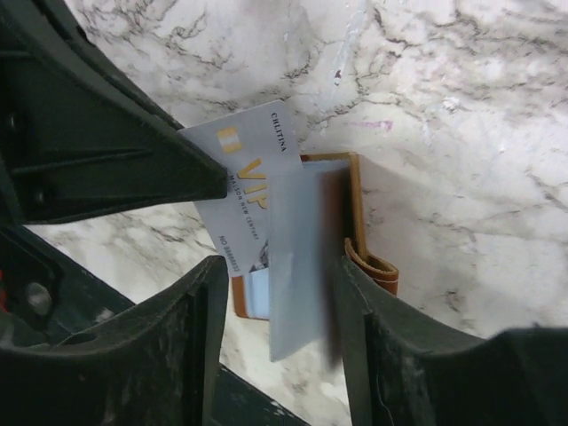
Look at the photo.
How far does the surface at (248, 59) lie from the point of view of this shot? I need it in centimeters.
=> 23.2
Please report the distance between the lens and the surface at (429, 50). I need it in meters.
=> 0.189
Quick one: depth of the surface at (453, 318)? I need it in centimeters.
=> 20.3
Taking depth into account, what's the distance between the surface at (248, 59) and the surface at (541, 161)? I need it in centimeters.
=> 16.7
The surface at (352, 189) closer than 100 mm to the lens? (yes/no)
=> no
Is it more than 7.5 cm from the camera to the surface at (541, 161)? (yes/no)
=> yes
